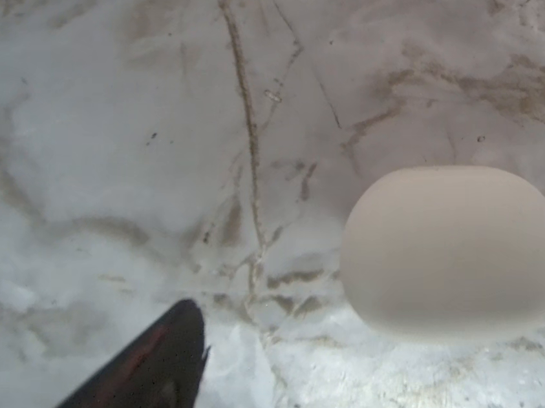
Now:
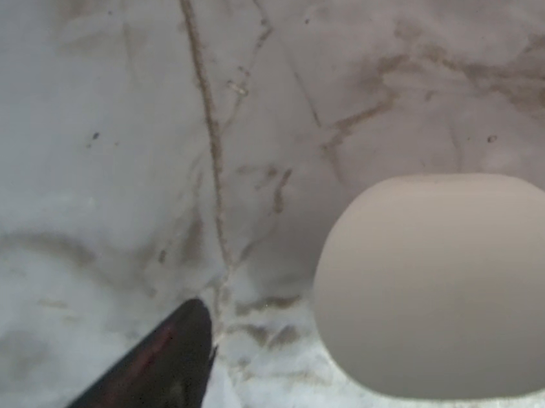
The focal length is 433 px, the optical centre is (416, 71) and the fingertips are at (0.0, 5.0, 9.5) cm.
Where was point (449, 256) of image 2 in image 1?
[448, 226]
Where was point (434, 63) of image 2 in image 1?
[434, 77]
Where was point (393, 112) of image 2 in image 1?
[400, 116]
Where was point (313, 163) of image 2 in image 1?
[334, 159]
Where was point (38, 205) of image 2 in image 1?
[102, 194]
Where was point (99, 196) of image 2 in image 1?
[155, 186]
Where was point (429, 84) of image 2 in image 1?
[430, 93]
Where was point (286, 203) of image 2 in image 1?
[311, 192]
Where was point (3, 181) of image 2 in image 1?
[74, 173]
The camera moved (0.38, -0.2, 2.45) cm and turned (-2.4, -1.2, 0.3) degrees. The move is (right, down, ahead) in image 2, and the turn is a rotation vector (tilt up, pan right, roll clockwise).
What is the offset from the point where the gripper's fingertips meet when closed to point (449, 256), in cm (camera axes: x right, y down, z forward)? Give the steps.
Same point in image 1: (448, 226)
Lens distortion: small
Corrected for the turn = (448, 226) rotated by (2.4, 1.2, -0.3) degrees = (457, 206)
Disparity in y = 206 − 256 = -50 px
Pixels from centre = 206 − 71 = 135 px
Depth = (focal length × move down − pixels from centre × move ahead) / disparity = (433 × (-0.2) − 135 × 2.45) / (-50) = (-86.6 − 330.75) / (-50) = -417.35 / (-50) = 8.3 cm
Right of the camera ≈ 0.6 cm
Down from the camera ≈ 3.3 cm
From the fingertips = (right, down, depth) − fingertips = (0.6, 3.3, 8.3) − (0.0, 5.0, 9.5) = (0.6, -1.7, -1.2) cm
Between the fingers? no
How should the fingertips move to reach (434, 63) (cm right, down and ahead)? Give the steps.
Same point in image 1: (434, 77)
Lens distortion: small
Corrected for the turn = (434, 77) rotated by (2.4, 1.2, -0.3) degrees = (443, 59)
Disparity in x = 443 − 434 = 9 px, too small to triangulate
Depth by eye ≈ 10.7 cm
Right of the camera = (x − centre x) × depth / focal length = (434 − 416) × 10.7 / 433 = 0.4 cm
Down from the camera = (y − centre y) × depth / focal length = (63 − 71) × 10.7 / 433 = -0.2 cm
From the fingertips = (right, down, depth) − fingertips = (0.4, -0.2, 10.7) − (0.0, 5.0, 9.5) = (0.4, -5.2, 1.2) cm
Between the fingers? no
